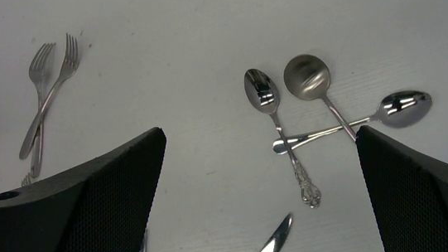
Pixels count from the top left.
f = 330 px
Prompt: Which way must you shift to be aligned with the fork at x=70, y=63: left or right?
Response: left

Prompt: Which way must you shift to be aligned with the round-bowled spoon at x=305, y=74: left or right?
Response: right

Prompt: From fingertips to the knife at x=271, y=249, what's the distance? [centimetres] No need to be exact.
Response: 26 centimetres

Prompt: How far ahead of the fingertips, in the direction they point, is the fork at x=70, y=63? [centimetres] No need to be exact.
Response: 24 centimetres

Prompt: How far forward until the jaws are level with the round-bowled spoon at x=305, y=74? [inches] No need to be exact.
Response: 6 inches

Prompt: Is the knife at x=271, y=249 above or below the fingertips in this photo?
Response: below

